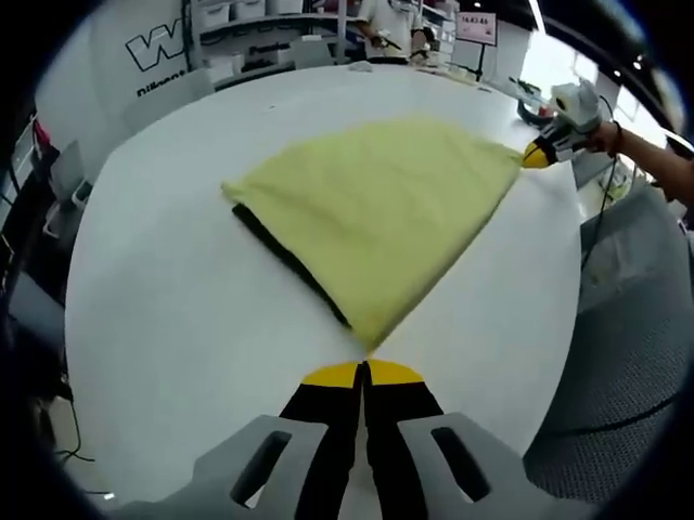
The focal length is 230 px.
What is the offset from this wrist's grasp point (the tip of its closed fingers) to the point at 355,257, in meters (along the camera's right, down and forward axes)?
(0.005, -0.053, 0.041)

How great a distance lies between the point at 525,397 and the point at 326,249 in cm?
18.2

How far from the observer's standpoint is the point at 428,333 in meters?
0.135

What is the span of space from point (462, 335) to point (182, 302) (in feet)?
0.671

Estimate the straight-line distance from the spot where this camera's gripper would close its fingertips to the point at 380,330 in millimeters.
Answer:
23

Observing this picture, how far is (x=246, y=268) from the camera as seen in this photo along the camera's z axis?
16.2cm

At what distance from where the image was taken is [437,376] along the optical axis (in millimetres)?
118

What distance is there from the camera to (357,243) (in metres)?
0.173

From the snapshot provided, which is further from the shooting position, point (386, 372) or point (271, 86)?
point (271, 86)

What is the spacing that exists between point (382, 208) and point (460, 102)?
0.649 m

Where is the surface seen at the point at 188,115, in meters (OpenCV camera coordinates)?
(-0.586, -0.518, 0.539)

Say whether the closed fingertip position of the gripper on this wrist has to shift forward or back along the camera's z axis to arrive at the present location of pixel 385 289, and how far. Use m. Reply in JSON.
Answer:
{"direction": "forward", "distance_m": 0.027}

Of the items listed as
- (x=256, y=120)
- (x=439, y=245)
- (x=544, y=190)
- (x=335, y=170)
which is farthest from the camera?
(x=256, y=120)

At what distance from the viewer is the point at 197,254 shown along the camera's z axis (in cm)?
16.9

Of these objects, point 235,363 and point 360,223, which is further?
point 360,223

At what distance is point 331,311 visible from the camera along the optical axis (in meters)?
0.143

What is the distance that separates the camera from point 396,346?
130mm

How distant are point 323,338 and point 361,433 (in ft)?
0.202

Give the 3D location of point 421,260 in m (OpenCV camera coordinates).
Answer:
(0.051, 0.000, 0.166)

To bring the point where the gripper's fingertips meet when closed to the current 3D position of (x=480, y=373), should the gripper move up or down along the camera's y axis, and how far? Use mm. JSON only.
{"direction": "down", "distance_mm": 21}

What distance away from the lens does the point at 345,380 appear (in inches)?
3.52

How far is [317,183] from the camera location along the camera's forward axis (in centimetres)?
21.1

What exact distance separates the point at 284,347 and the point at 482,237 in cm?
18.3

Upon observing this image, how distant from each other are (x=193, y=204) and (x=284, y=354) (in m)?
0.204

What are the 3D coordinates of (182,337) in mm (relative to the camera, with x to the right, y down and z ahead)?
(-121, 55, 125)

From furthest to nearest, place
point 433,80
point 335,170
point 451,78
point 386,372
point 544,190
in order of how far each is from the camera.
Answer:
1. point 451,78
2. point 433,80
3. point 544,190
4. point 335,170
5. point 386,372
